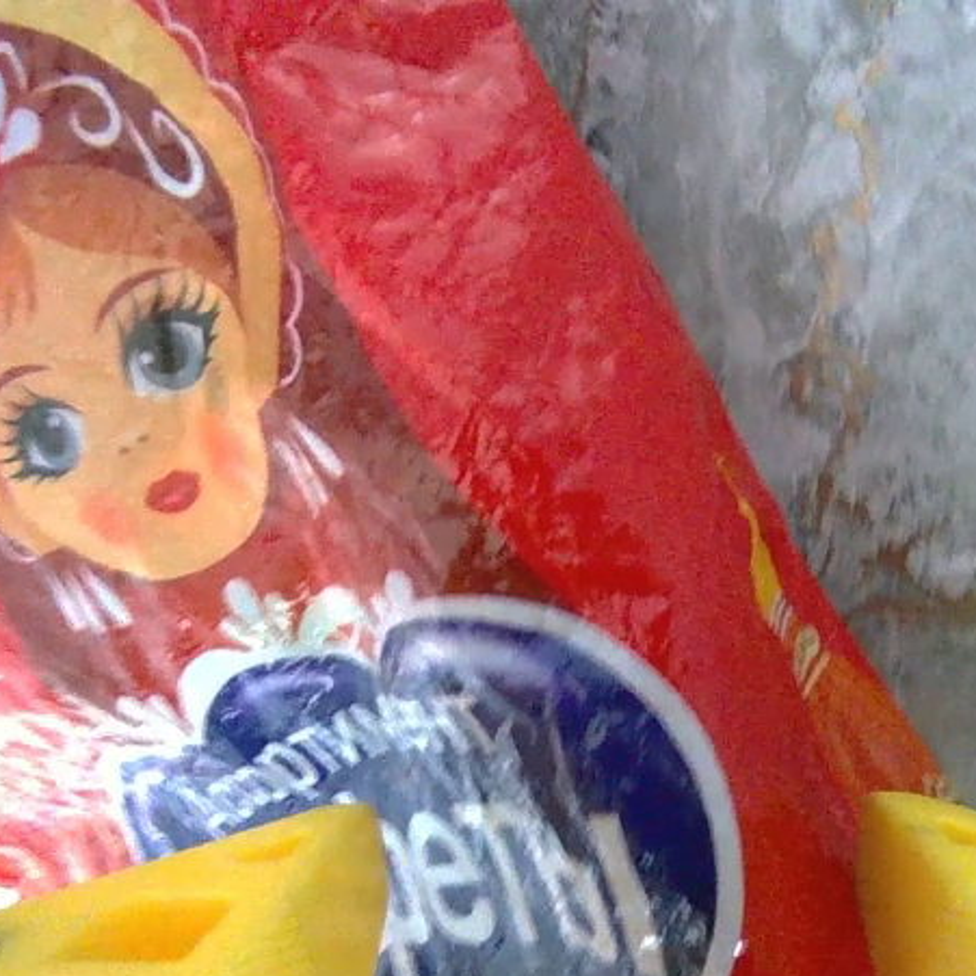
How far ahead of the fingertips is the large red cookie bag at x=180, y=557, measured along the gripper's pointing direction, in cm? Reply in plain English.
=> Approximately 1.8 cm.
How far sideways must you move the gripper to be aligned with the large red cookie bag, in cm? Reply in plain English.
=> About 5.2 cm left, I think.
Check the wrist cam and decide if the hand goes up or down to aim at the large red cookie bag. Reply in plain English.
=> Direction: up.
